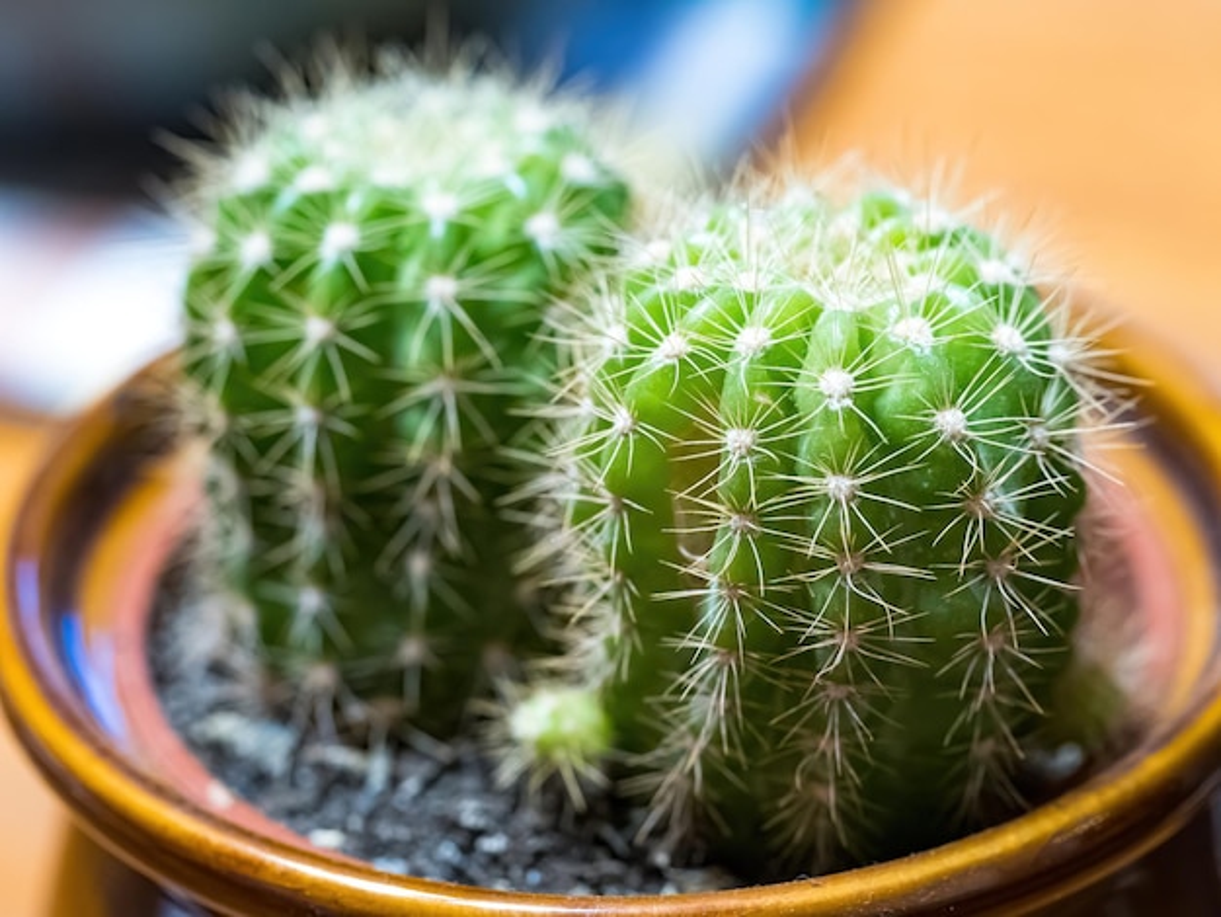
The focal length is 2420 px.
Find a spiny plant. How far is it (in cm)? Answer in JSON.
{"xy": [814, 529], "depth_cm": 20.9}
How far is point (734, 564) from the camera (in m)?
0.21
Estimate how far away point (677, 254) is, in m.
0.22
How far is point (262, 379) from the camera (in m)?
0.25
